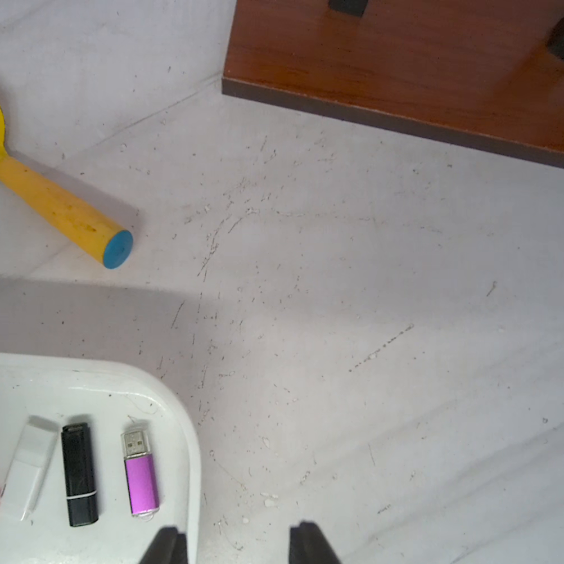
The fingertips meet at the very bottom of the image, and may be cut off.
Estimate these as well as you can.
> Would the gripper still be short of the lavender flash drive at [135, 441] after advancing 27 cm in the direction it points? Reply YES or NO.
NO
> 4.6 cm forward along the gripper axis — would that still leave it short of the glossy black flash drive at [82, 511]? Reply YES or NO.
YES
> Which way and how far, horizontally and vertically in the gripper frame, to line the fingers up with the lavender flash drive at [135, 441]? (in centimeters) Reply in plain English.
The sideways and vertical offset from the gripper's axis to the lavender flash drive at [135, 441] is 6.6 cm to the left and 7.8 cm down.
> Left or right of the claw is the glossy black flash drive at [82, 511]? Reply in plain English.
For the glossy black flash drive at [82, 511], it's left.
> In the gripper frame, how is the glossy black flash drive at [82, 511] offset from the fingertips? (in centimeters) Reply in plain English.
The fingertips will meet the glossy black flash drive at [82, 511] after a gripper-frame move of 9.5 cm to the left, 10.8 cm down and 9.8 cm forward.
